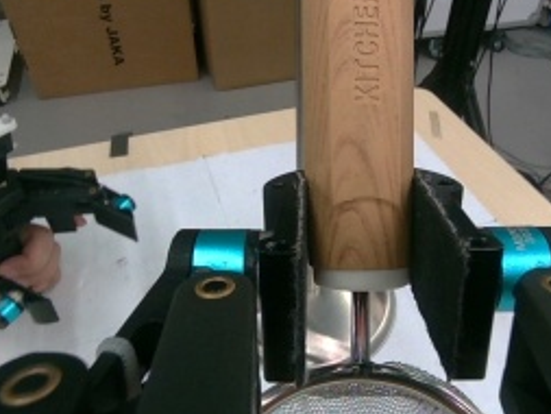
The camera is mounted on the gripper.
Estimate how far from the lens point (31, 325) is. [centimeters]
~39.6 centimeters

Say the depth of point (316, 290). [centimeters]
~39.9 centimeters

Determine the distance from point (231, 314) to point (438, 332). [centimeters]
~4.2 centimeters

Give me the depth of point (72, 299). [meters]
~0.414 meters

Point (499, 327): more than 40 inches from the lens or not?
No

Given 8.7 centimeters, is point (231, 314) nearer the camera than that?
Yes

